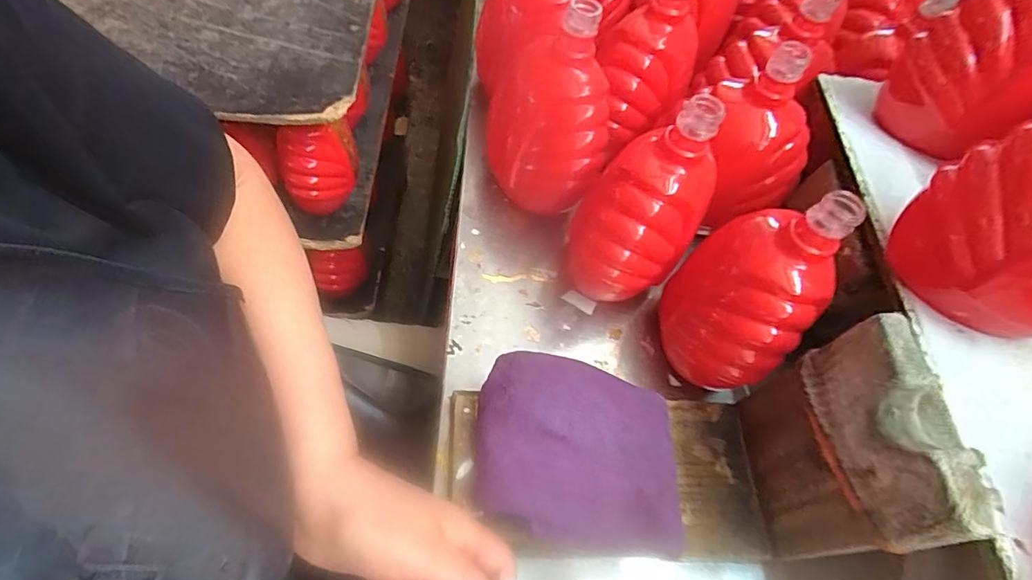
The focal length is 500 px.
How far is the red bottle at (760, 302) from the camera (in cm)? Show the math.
Edges: (844, 190), (685, 382)
Physical size ≈ 18.1 cm
Size in pixels = √((844 - 685)² + (382 - 190)²) = 249 px
Depth = focal length · physical size / size in pixels = 500 · 18.1 / 249 = 36.3 cm
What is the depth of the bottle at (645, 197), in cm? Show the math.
Edges: (717, 97), (584, 297)
Physical size ≈ 19.0 cm
Size in pixels = √((717 - 584)² + (297 - 97)²) = 240 px
Depth = focal length · physical size / size in pixels = 500 · 19.0 / 240 = 39.6 cm
